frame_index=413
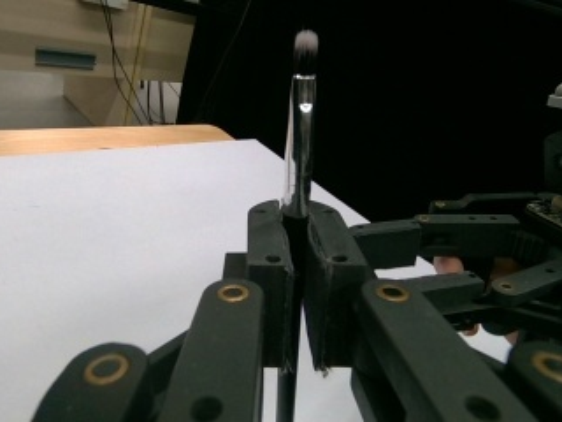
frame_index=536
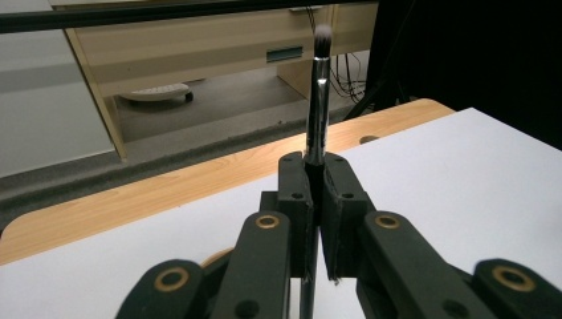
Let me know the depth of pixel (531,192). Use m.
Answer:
Roughly 0.404 meters from the viewpoint.
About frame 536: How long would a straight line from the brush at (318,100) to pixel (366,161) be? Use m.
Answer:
My estimate is 0.384 meters.
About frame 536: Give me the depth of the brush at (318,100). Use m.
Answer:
The brush at (318,100) sits about 0.086 meters away.
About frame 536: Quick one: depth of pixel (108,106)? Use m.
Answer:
Maybe 1.303 meters.
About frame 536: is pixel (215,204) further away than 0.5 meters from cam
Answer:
no
